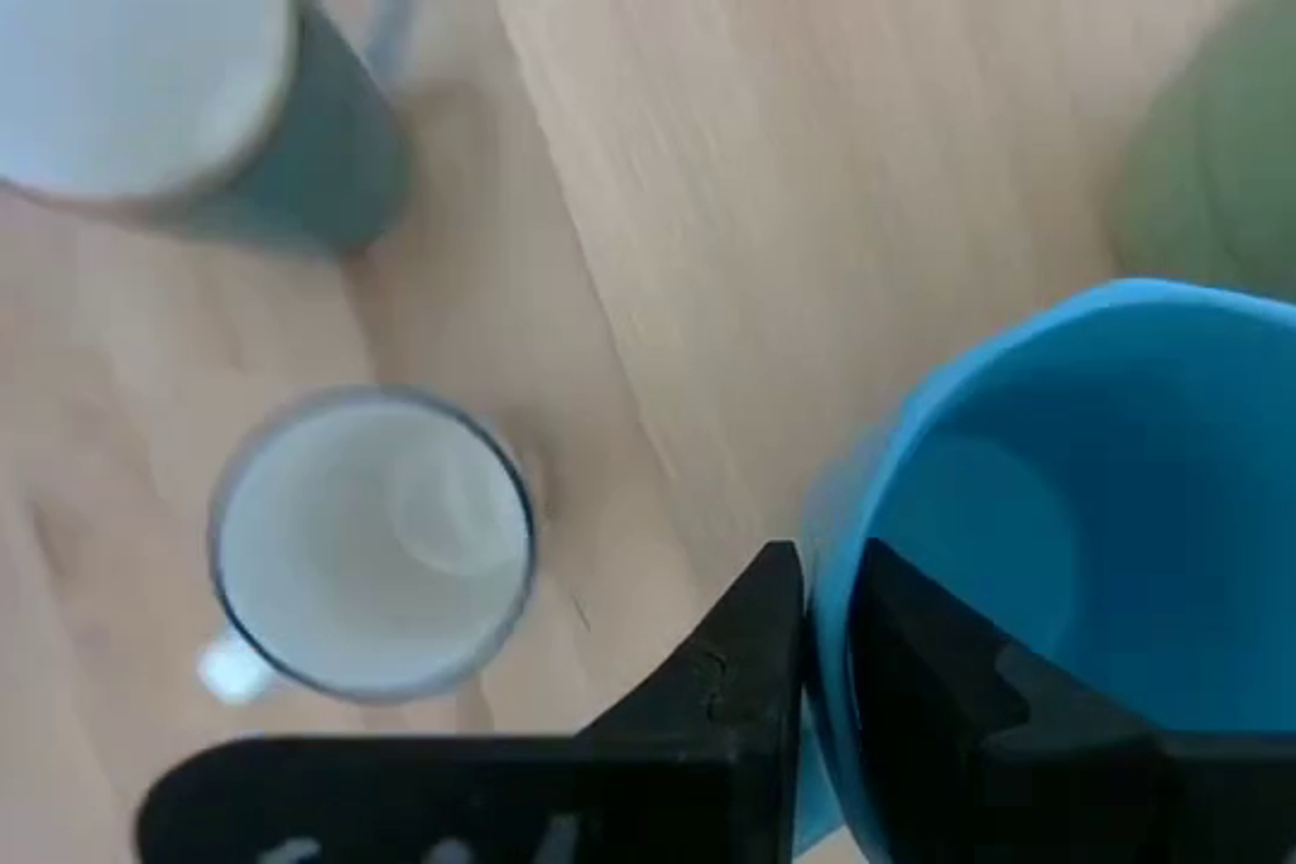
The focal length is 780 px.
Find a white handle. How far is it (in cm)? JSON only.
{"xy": [238, 675], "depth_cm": 21.6}
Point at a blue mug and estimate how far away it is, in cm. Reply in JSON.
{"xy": [1172, 478], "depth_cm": 13.1}
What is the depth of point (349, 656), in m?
0.211
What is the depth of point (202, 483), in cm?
30.3
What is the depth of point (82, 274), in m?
0.296
